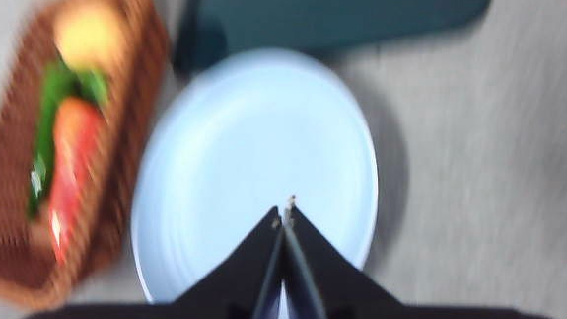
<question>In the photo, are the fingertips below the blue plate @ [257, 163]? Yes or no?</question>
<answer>Yes</answer>
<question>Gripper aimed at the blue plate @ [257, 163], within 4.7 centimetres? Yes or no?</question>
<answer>No</answer>
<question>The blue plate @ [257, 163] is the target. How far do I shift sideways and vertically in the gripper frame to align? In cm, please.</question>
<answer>left 2.0; down 6.7</answer>
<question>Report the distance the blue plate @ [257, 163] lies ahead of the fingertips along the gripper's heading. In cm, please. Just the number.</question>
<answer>19.1</answer>
